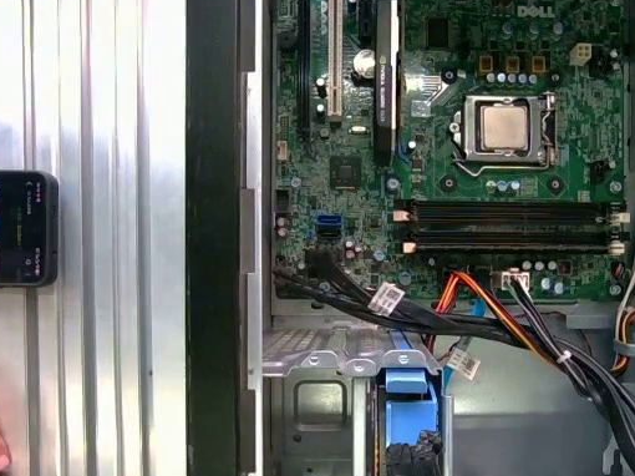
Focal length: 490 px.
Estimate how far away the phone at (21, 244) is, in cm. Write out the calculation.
True size ~ 7.9 cm
Edge pixels: (21, 171), (21, 287)
Size in pixels = 287 - 171 = 116 px
Distance = focal length * true size / size in pixels = 490 * 7.9 / 116 = 33.4 cm
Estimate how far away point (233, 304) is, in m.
0.179
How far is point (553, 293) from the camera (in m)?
0.343
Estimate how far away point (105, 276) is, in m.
0.349
